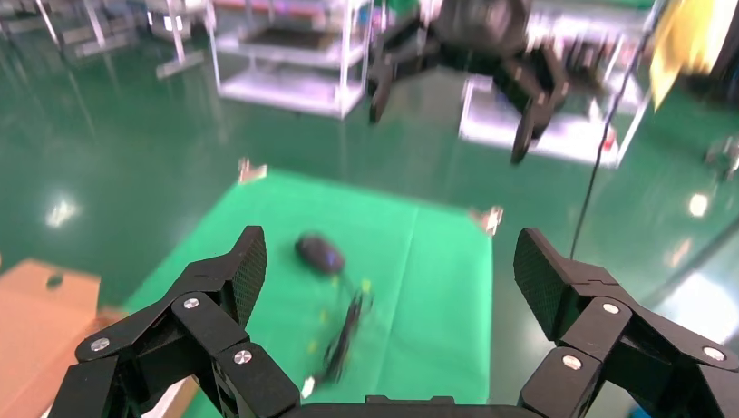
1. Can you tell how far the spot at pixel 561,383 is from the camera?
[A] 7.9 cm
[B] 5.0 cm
A
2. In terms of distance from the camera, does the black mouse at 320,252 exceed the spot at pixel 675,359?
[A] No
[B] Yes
B
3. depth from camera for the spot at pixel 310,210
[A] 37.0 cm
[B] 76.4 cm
B
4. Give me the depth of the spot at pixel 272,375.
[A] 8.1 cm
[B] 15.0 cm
A
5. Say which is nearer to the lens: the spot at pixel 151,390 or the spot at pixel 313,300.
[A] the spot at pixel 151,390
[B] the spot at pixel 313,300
A
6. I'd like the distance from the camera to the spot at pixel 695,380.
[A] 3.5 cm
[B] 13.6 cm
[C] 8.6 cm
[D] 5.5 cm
C
